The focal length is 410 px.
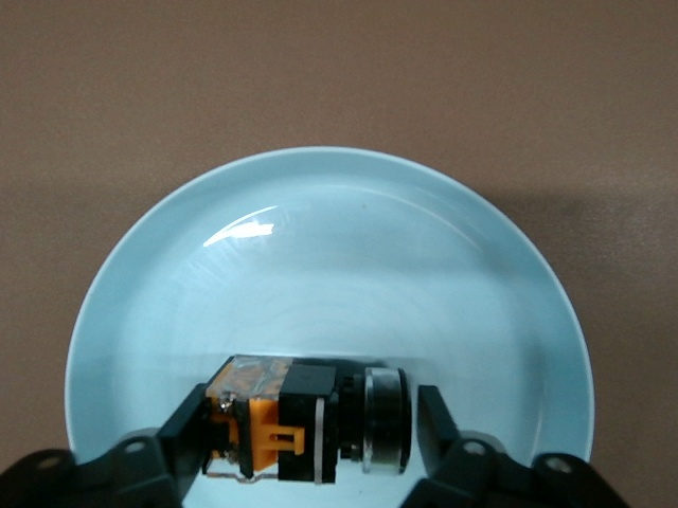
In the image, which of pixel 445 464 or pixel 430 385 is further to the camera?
pixel 430 385

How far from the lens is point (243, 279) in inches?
6.03

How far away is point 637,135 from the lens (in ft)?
0.485

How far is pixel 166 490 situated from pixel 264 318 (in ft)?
0.241

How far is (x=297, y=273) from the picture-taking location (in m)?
0.150

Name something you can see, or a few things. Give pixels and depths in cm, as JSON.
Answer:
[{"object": "blue plate", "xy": [318, 243], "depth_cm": 14.8}, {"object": "orange switch", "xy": [307, 420], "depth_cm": 12.7}]

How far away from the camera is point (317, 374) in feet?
0.461

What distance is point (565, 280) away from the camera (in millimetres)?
153

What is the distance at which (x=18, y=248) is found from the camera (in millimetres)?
163

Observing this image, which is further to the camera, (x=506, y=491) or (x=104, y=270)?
(x=104, y=270)

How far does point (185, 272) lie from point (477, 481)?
11.7 centimetres

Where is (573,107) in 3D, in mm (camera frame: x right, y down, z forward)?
(84, -55, 148)

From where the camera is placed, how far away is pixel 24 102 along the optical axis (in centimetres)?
15.8

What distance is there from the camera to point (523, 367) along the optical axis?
0.148 meters

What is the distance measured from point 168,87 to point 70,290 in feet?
0.293

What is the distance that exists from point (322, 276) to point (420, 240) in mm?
37

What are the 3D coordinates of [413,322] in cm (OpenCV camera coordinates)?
(2.6, 2.3, 14.9)
